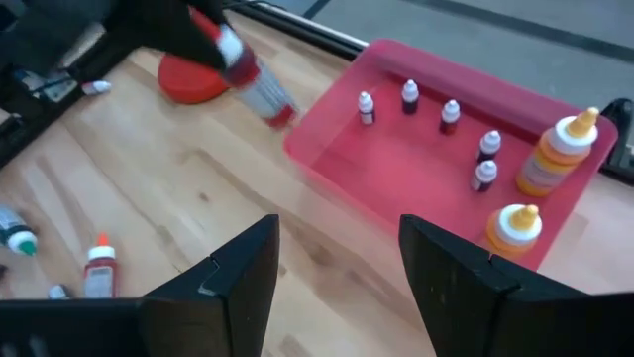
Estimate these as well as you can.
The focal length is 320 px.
<question>If you faced the camera, which of your ears, right or left, would be nearer to the tiny bottle located at (100,273)?</question>
<answer>right</answer>
<question>To pass between the tiny bottle located at (100,273) and the orange bottle located at (565,145) without going around either, which side of the orange bottle located at (565,145) should the fingers skim past, left or right?</question>
<answer>left</answer>
<question>For a grab at the centre of this view, which way should the robot correct to get the orange bottle located at (565,145), right or left?</question>
<answer>right</answer>
<question>If an ultrasonic sensor beside the lens pinged both, which echo would return first: the orange bottle located at (565,145) or the tiny bottle located at (100,273)?</question>
<answer>the orange bottle</answer>
